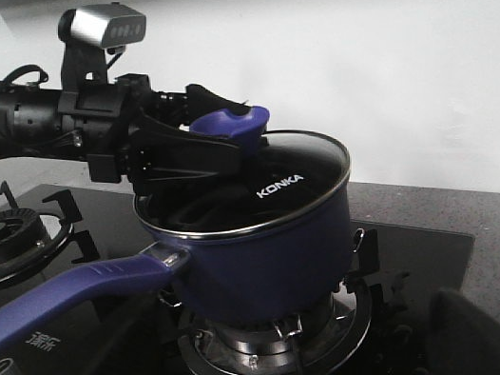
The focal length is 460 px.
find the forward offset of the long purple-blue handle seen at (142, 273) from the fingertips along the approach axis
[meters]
0.145 meters
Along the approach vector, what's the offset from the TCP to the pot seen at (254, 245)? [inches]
6.2 inches
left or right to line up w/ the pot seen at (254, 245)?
left
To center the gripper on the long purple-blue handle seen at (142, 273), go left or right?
left
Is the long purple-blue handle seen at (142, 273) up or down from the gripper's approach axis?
down
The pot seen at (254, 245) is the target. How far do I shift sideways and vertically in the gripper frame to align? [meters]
left: 0.026 meters and down: 0.056 meters
